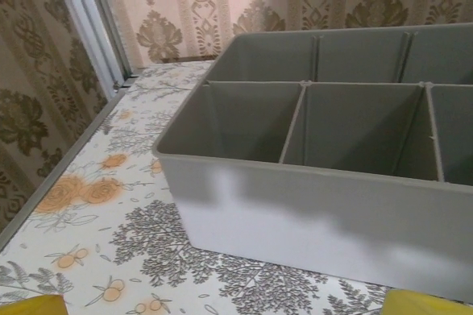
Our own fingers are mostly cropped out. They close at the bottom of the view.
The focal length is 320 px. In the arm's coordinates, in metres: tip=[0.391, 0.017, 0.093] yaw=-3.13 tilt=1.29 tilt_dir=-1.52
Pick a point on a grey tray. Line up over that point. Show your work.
Grey tray: at (280, 217)
Spot straight below the gripper: below the picture
Gap right in the picture ≈ 0.024 m
Gap up in the picture ≈ 0.059 m
Picture right, in the arm's axes = (cos(yaw), sin(yaw)) = (cos(-3.13), sin(-3.13)) = (-1.000, -0.012)
Picture up, in the arm's axes = (-sin(yaw), cos(yaw)) = (0.012, -1.000)
Move = gap right × picture right + gap up × picture up = 0.024 × (-1.000, -0.012) + 0.059 × (0.012, -1.000) = (-0.023, -0.059) m
New position = tip + move = (0.391, 0.017) + (-0.023, -0.059) = (0.368, -0.042) m
Distance to move = √((-0.023)² + (-0.059)²) = 0.063 m
Already lined up (within 0.02 m)? 0.063 ≥ 0.02, so no
